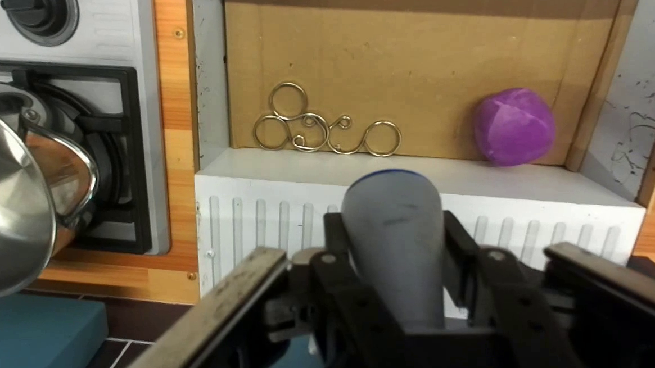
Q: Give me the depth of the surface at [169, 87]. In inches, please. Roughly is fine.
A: It's 12 in away.
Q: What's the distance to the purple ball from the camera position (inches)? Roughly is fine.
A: Roughly 13 in from the viewpoint.
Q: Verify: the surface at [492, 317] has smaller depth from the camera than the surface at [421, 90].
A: Yes
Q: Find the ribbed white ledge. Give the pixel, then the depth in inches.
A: [258, 229], 13 in
